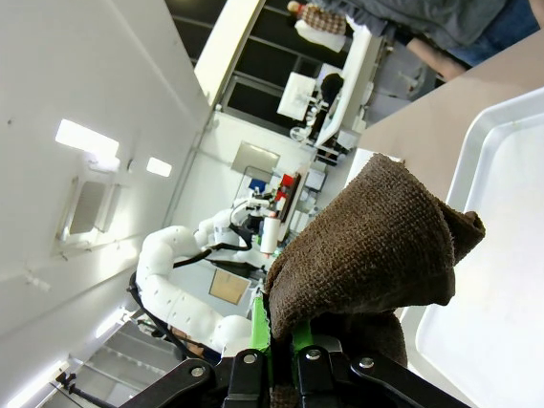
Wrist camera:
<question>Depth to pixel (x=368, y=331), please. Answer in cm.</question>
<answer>12.5 cm</answer>
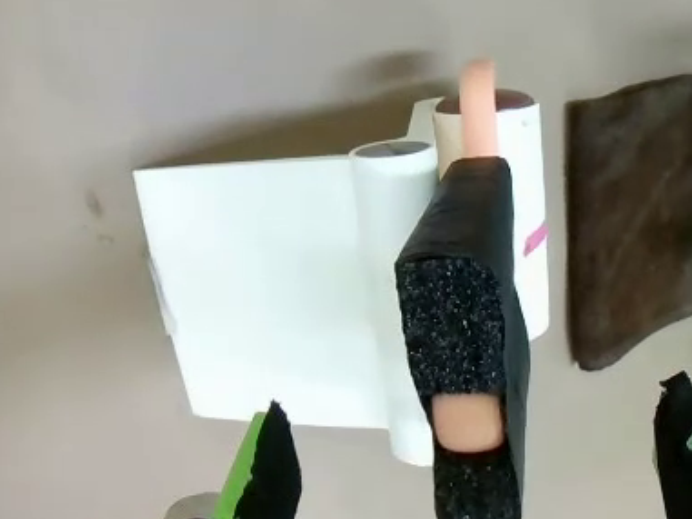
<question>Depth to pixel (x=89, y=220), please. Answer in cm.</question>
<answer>22.7 cm</answer>
